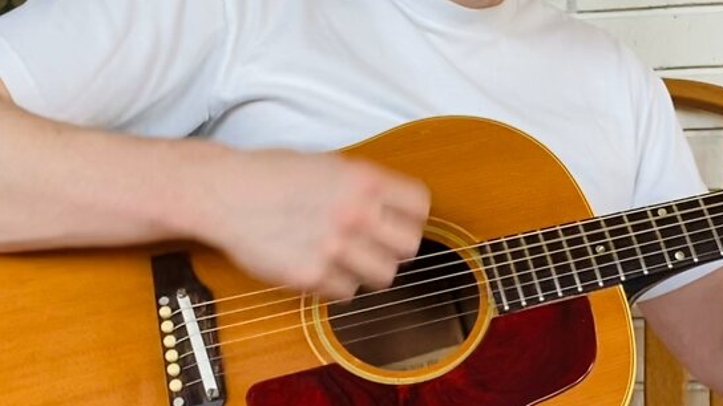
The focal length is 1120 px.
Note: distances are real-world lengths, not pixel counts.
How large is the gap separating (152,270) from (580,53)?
0.57 meters

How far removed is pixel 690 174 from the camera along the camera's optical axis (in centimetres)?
129

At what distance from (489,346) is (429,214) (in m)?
0.15

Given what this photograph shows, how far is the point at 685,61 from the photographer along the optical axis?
5.36ft

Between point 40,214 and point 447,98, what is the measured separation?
1.45ft

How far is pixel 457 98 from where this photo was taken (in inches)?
46.1

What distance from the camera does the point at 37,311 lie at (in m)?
0.92

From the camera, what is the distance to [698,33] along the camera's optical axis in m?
1.63

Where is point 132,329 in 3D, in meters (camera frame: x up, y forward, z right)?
(-0.10, 0.93, -0.18)

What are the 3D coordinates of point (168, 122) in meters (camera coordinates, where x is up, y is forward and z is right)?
(0.08, 1.13, -0.19)

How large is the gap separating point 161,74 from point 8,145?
0.69 ft

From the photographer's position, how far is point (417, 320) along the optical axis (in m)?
1.00

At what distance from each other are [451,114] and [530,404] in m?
0.34

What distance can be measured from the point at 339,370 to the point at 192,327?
0.12 meters

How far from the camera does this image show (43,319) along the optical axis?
3.02ft

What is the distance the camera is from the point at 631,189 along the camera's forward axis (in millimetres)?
1276

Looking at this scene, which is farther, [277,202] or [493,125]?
[493,125]

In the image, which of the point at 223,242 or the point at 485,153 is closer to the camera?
the point at 223,242

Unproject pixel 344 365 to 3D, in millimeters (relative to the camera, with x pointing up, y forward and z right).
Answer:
(-135, 938, -13)

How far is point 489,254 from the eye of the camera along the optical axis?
3.29 ft

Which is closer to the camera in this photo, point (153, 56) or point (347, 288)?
point (347, 288)
